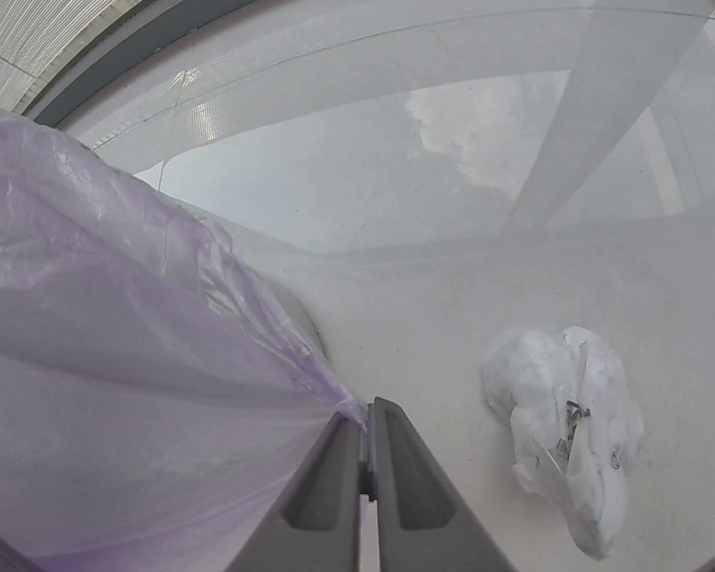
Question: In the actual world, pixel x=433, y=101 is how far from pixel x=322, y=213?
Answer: Around 4.9in.

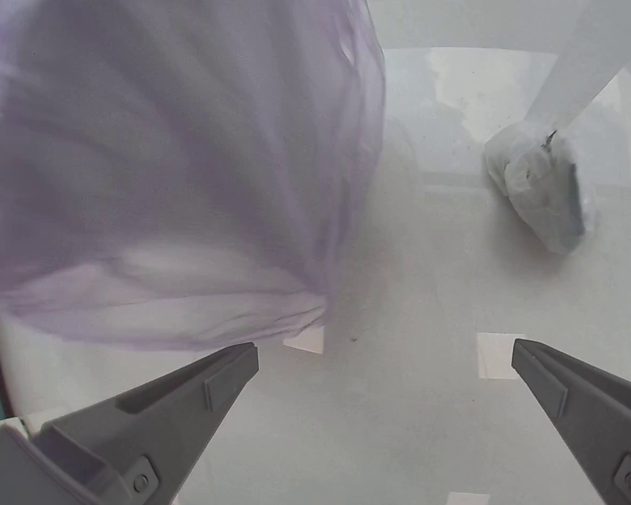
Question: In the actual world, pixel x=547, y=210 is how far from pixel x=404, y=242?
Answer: Around 4.7in.

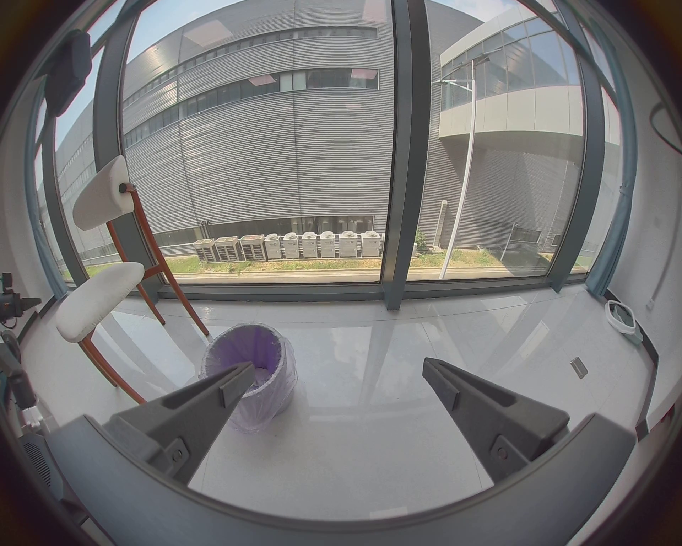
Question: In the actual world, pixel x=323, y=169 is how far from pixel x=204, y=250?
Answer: Around 26.5in.

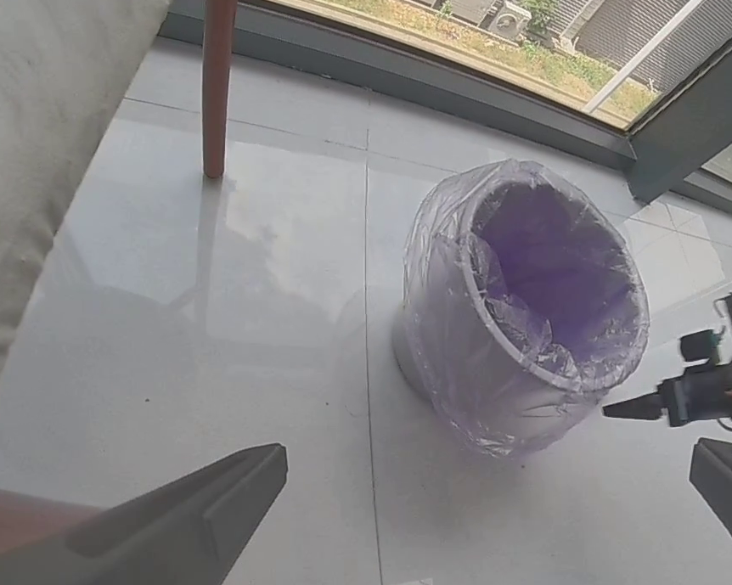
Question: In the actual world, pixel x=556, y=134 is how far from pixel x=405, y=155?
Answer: Around 13.9in.

